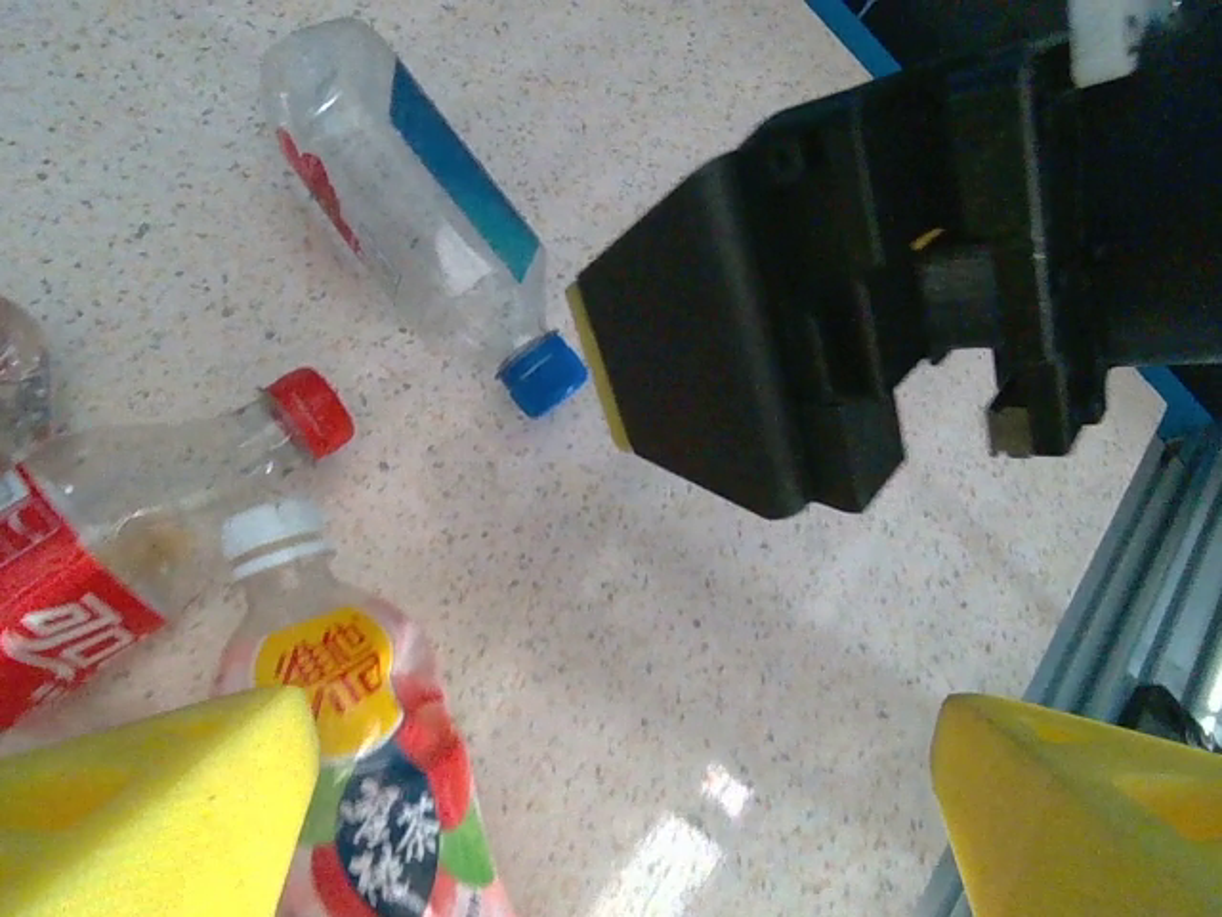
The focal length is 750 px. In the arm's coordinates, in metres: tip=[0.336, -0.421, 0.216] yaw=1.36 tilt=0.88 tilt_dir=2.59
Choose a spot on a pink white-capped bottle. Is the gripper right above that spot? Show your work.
Pink white-capped bottle: pixel (354, 746)
Spot straight below the gripper: (440, 723)
Offset right in the picture ≈ -0.024 m
Offset up in the picture ≈ -0.006 m
Picture right, in the arm's axes = (cos(yaw), sin(yaw)) = (cos(1.36), sin(1.36)) = (0.209, 0.978)
Picture up, in the arm's axes = (-sin(yaw), cos(yaw)) = (-0.978, 0.209)
Move = offset right × picture right + offset up × picture up = -0.024 × (0.209, 0.978) + (-0.006) × (-0.978, 0.209) = (0.001, -0.025) m
Goal = tip + move = (0.336, -0.421) + (0.001, -0.025) = (0.337, -0.446) m
Distance to move = √(0.001² + (-0.025)²) = 0.025 m
Lined up (within 0.02 m)? 0.025 ≥ 0.02, so no
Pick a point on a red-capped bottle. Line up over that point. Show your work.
Red-capped bottle: pixel (134, 507)
Spot straight below the gripper: (440, 723)
Offset right in the picture ≈ -0.090 m
Offset up in the picture ≈ 0.055 m
Picture right, in the arm's axes = (cos(yaw), sin(yaw)) = (cos(1.36), sin(1.36)) = (0.209, 0.978)
Picture up, in the arm's axes = (-sin(yaw), cos(yaw)) = (-0.978, 0.209)
Move = offset right × picture right + offset up × picture up = -0.090 × (0.209, 0.978) + 0.055 × (-0.978, 0.209) = (-0.073, -0.077) m
Goal = tip + move = (0.336, -0.421) + (-0.073, -0.077) = (0.263, -0.498) m
Distance to move = √((-0.073)² + (-0.077)²) = 0.106 m
Lined up to begin with (within 0.02 m)? 0.106 ≥ 0.02, so no
